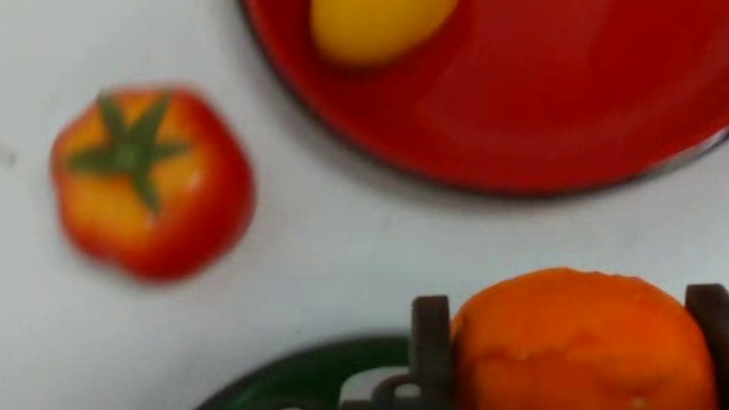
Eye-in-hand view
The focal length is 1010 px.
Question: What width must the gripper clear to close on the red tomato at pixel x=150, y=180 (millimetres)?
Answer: 69 millimetres

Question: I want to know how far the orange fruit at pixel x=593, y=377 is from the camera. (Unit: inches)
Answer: 6.3 inches

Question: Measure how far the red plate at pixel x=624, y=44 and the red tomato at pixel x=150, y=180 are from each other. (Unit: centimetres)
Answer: 18.9 centimetres

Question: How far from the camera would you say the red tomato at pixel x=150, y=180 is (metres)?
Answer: 0.358 metres

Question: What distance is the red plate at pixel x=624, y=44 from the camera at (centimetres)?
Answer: 39.7 centimetres

